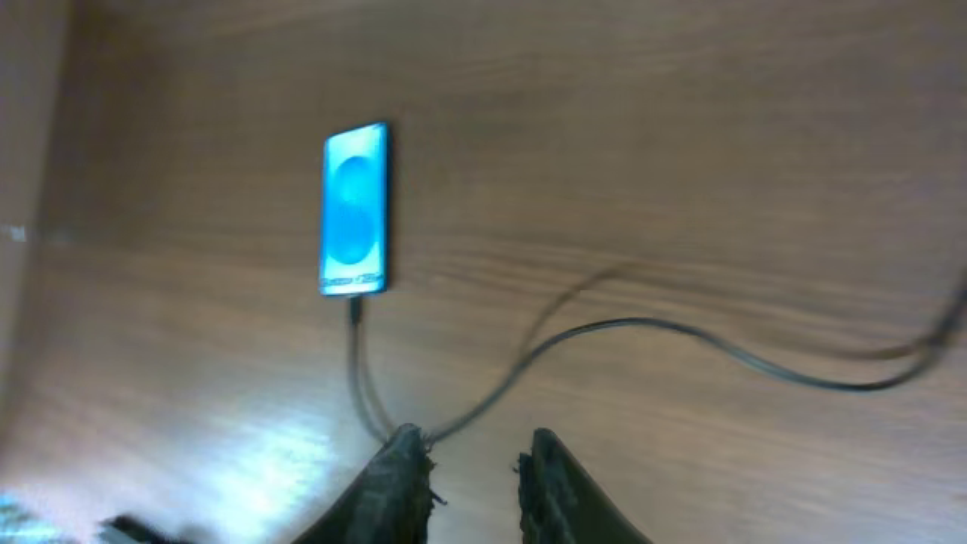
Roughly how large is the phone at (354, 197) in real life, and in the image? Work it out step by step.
True size ≈ 15.6 cm
Edge pixels: (353, 294), (356, 129)
Apparent size = sqrt((356 - 353)^2 + (294 - 129)^2) = 165 px
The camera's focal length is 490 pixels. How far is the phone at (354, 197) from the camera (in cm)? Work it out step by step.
Distance from the camera = focal length * true size / apparent size = 490 * 15.6 / 165 = 46.3 cm
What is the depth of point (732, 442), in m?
0.305
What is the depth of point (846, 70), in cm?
30.0
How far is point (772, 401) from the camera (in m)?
0.298
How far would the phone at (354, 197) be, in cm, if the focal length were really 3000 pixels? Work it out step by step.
Distance from the camera = focal length * true size / apparent size = 3000 * 15.6 / 165 = 283.6 cm
